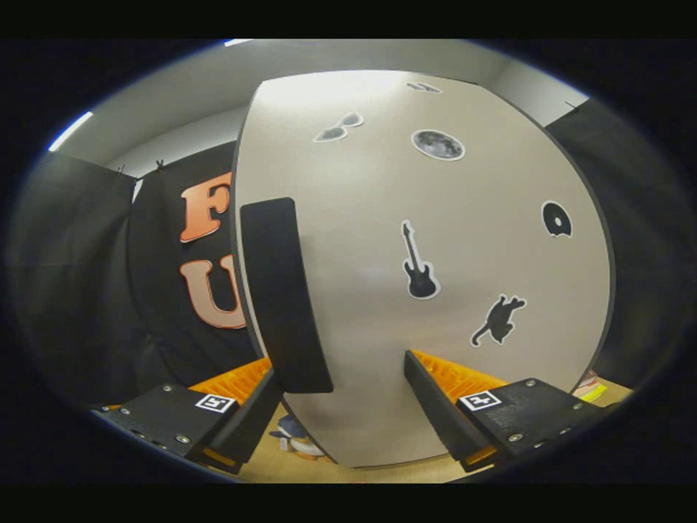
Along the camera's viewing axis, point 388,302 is 0.162 m out.
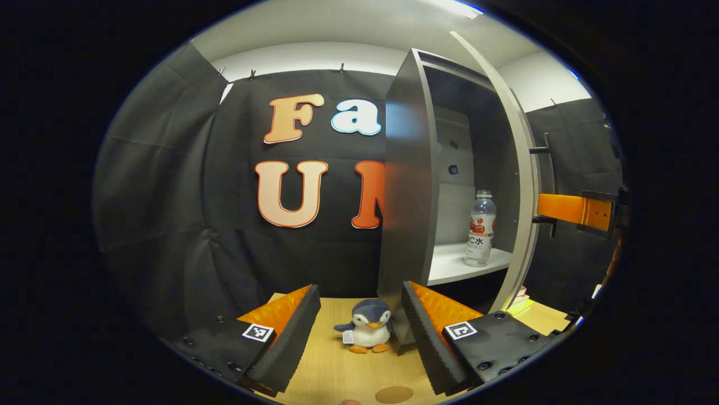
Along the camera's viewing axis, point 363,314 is 0.360 m out.
